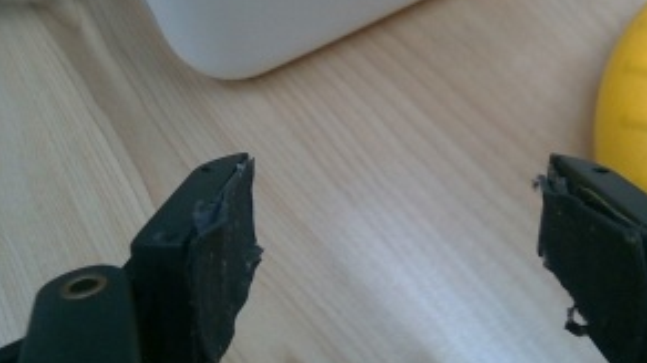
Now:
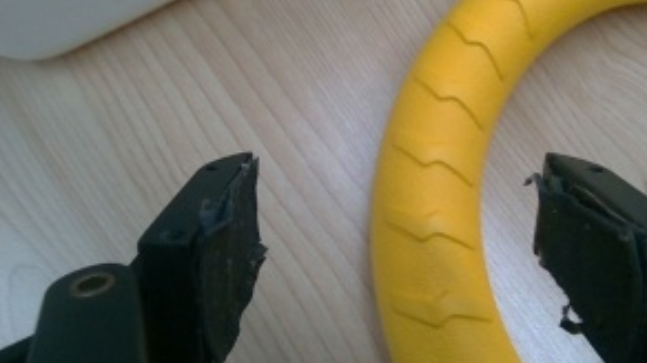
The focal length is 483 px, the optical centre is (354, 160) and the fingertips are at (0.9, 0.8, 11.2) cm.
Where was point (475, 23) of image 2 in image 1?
out of view
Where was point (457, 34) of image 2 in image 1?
out of view
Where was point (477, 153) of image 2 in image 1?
out of view
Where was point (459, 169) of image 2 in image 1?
out of view
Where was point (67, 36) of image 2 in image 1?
[264, 55]
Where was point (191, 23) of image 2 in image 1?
[371, 51]
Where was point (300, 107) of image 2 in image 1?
[490, 118]
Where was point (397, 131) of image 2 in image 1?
[627, 112]
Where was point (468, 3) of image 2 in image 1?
out of view
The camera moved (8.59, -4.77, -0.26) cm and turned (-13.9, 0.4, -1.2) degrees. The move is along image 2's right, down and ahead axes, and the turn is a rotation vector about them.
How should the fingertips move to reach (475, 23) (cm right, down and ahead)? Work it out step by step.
In image 1: out of view, so can't triangulate
Estimated depth ≈ 17.9 cm
Right of the camera = (x - centre x) · depth / focal length = (475 - 354) · 17.9 / 483 = 4.5 cm
Down from the camera = (y - centre y) · depth / focal length = (23 - 160) · 17.9 / 483 = -5.1 cm
Offset = (right, down, depth) - fingertips = (4.5, -5.1, 17.9) - (0.9, 0.8, 11.2) = (3.6, -5.9, 6.7) cm
If I closed now, would that point be between the fingertips? no
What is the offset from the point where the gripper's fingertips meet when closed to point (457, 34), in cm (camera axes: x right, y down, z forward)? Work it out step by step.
In image 1: out of view, so can't triangulate
Estimated depth ≈ 17.9 cm
Right of the camera = (x - centre x) · depth / focal length = (457 - 354) · 17.9 / 483 = 3.8 cm
Down from the camera = (y - centre y) · depth / focal length = (34 - 160) · 17.9 / 483 = -4.7 cm
Offset = (right, down, depth) - fingertips = (3.8, -4.7, 17.9) - (0.9, 0.8, 11.2) = (2.9, -5.5, 6.7) cm
If I closed now, would that point be between the fingertips? no
